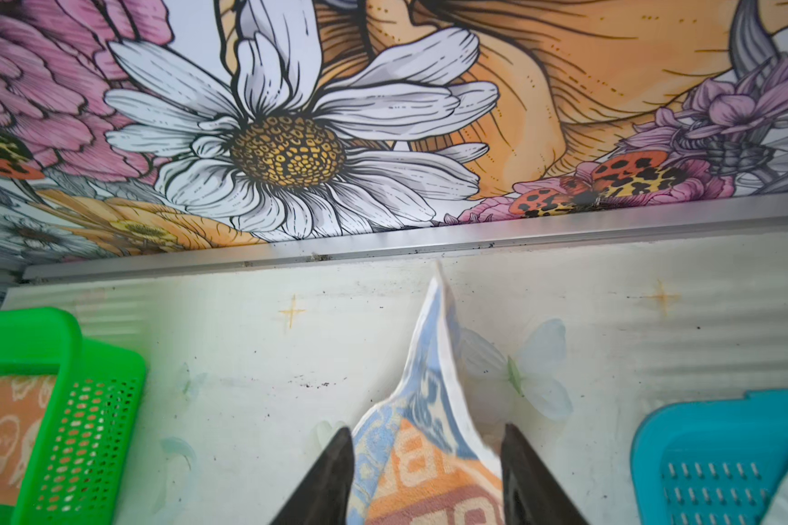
- Which side of the green basket at <70, 482> would you tap to send it away from the middle of the picture, left or right?
(1) left
(2) right
- (2)
- After the wrist spins the camera 180 degrees about its viewing axis, where does the green basket at <70, 482> appear, right or left?
(1) right
(2) left
- (1)
